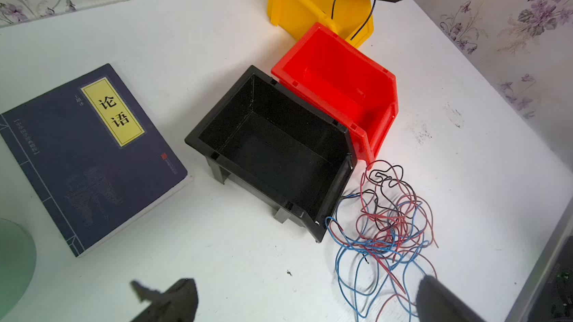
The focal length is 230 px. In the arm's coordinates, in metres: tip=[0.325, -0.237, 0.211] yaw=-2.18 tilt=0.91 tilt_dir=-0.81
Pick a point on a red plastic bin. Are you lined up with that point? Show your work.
Red plastic bin: pixel (323, 69)
Spot straight below the gripper: (266, 272)
Error right in the image ≈ 0.071 m
Error up in the image ≈ 0.285 m
Image right, in the arm's axes = (cos(yaw), sin(yaw)) = (cos(-2.18), sin(-2.18)) = (-0.572, -0.820)
Image up, in the arm's axes = (-sin(yaw), cos(yaw)) = (0.820, -0.572)
Move = error right × image right + error up × image up = 0.071 × (-0.572, -0.820) + 0.285 × (0.820, -0.572) = (0.193, -0.221) m
Goal = tip + move = (0.325, -0.237) + (0.193, -0.221) = (0.518, -0.458) m
Length of the move = √(0.193² + (-0.221)²) = 0.293 m
Lined up (within 0.02 m)? 0.293 ≥ 0.02, so no
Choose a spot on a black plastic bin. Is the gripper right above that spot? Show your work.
Black plastic bin: pixel (264, 138)
Spot straight below the gripper: (266, 272)
Error right in the image ≈ -0.015 m
Error up in the image ≈ 0.164 m
Image right, in the arm's axes = (cos(yaw), sin(yaw)) = (cos(-2.18), sin(-2.18)) = (-0.572, -0.820)
Image up, in the arm's axes = (-sin(yaw), cos(yaw)) = (0.820, -0.572)
Move = error right × image right + error up × image up = -0.015 × (-0.572, -0.820) + 0.164 × (0.820, -0.572) = (0.143, -0.082) m
Goal = tip + move = (0.325, -0.237) + (0.143, -0.082) = (0.468, -0.319) m
Length of the move = √(0.143² + (-0.082)²) = 0.165 m
Lined up (within 0.02 m)? 0.165 ≥ 0.02, so no
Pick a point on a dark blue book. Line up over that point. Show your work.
Dark blue book: pixel (98, 162)
Spot straight below the gripper: (266, 272)
Error right in the image ≈ -0.199 m
Error up in the image ≈ 0.109 m
Image right, in the arm's axes = (cos(yaw), sin(yaw)) = (cos(-2.18), sin(-2.18)) = (-0.572, -0.820)
Image up, in the arm's axes = (-sin(yaw), cos(yaw)) = (0.820, -0.572)
Move = error right × image right + error up × image up = -0.199 × (-0.572, -0.820) + 0.109 × (0.820, -0.572) = (0.203, 0.101) m
Goal = tip + move = (0.325, -0.237) + (0.203, 0.101) = (0.528, -0.136) m
Length of the move = √(0.203² + 0.101²) = 0.227 m
Lined up to begin with (within 0.02 m)? 0.227 ≥ 0.02, so no
